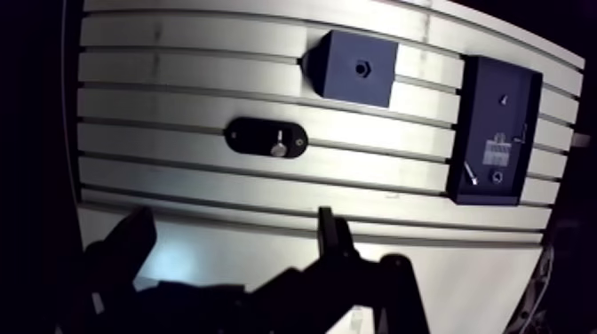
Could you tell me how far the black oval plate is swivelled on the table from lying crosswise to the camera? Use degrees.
8 deg

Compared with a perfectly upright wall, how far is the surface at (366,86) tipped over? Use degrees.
89 deg

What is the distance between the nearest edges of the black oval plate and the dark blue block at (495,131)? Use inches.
8.1 inches

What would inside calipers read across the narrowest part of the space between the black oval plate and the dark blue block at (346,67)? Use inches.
2.0 inches

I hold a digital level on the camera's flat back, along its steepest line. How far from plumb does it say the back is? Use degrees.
74 deg

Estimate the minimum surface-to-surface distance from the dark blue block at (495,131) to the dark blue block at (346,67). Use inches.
5.1 inches

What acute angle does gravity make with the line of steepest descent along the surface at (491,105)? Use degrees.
90 deg

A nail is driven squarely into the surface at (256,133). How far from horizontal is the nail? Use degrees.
73 deg

